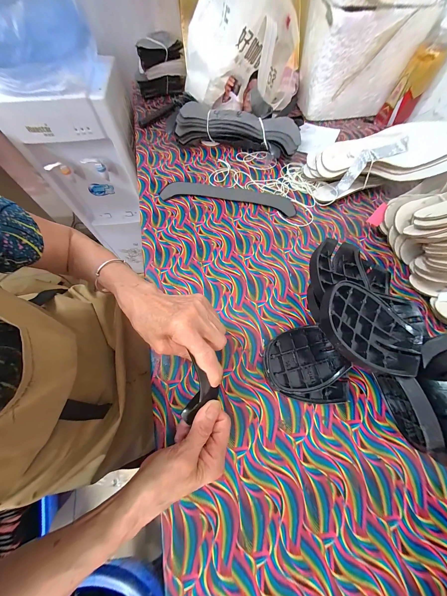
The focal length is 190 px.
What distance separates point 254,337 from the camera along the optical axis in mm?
320

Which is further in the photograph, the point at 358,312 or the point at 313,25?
the point at 313,25

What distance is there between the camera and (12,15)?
0.349 m

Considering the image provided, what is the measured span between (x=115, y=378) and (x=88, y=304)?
164 millimetres

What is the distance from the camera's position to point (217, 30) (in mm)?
451

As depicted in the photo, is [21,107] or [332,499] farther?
[21,107]

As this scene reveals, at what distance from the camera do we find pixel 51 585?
0.181m

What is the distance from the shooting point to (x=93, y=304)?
41.9 cm

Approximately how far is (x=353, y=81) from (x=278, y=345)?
2.461 ft

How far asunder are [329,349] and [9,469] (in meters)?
0.396

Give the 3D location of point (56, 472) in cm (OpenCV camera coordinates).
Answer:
(-26.6, 27.7, 30.8)

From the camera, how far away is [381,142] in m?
0.424

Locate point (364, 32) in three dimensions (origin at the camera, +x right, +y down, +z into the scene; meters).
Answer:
(0.332, -0.627, 0.458)

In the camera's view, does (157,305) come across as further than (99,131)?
No

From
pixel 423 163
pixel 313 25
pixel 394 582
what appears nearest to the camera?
pixel 394 582

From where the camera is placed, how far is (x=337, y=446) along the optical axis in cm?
26.1

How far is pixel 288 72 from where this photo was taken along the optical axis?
58.0cm

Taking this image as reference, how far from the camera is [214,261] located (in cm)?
37.8

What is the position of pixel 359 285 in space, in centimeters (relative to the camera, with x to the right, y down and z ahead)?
(17.0, -1.5, 24.3)

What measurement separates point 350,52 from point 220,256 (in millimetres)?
628

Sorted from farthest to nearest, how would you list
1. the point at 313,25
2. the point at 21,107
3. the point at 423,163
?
the point at 313,25, the point at 21,107, the point at 423,163

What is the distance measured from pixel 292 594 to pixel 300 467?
11.3cm

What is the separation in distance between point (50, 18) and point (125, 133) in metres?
0.204
